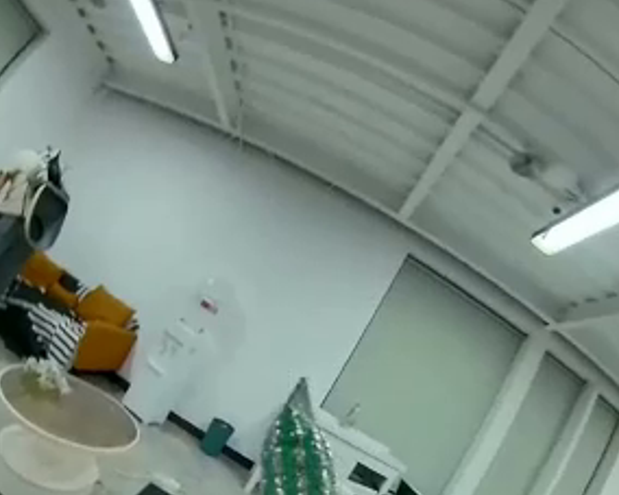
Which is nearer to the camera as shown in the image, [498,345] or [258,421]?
[258,421]

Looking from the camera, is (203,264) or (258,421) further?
(203,264)

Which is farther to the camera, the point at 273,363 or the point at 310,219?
the point at 310,219

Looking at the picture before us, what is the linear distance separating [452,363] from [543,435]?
1.368 meters

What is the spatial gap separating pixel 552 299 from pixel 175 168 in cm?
402.8

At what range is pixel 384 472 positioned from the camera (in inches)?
81.64

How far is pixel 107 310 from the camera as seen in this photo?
2.716 meters

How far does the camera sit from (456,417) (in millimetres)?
2748

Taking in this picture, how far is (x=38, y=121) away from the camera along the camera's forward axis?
10.136 feet

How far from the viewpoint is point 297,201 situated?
10.987 feet

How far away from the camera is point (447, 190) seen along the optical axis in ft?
9.055

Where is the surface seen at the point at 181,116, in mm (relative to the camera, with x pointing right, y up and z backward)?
(-1373, 1512, -3656)

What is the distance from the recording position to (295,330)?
9.534 ft

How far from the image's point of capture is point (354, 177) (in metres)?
3.252

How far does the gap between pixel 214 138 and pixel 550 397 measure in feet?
14.757

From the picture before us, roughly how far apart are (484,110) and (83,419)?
2.493m

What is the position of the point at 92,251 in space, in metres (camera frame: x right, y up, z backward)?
(-2.180, 0.075, -3.058)

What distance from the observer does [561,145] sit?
5.796 ft

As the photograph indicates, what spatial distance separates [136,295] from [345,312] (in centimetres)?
199.8

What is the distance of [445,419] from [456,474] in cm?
56.8

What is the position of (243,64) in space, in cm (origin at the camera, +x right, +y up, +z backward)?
(-53.6, 158.2, -281.2)
